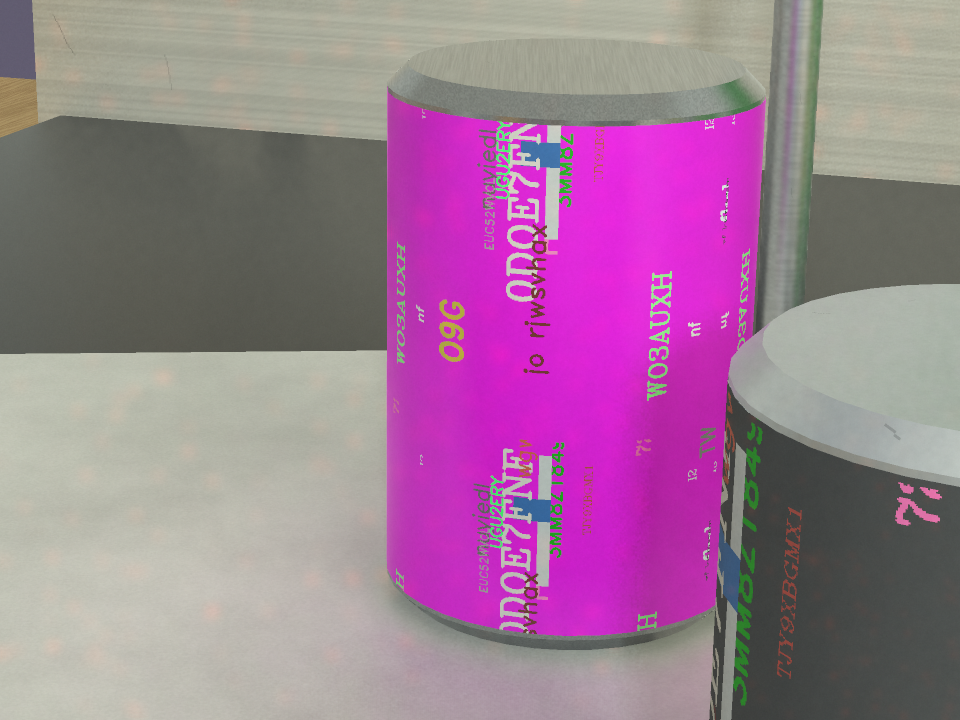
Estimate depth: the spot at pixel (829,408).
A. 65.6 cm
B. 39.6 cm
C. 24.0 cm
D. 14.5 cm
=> C
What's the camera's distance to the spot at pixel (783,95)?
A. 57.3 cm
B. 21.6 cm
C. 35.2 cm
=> A
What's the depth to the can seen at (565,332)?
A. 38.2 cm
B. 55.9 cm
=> A
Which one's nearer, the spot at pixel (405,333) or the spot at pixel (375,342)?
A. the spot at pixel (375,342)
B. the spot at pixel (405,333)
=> B
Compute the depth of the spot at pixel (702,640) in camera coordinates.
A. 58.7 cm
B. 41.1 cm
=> B
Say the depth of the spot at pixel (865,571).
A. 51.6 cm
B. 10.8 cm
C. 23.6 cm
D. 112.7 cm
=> C
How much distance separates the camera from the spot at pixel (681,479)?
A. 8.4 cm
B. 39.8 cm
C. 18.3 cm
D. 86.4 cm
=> B
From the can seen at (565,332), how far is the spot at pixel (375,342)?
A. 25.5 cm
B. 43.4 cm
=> A
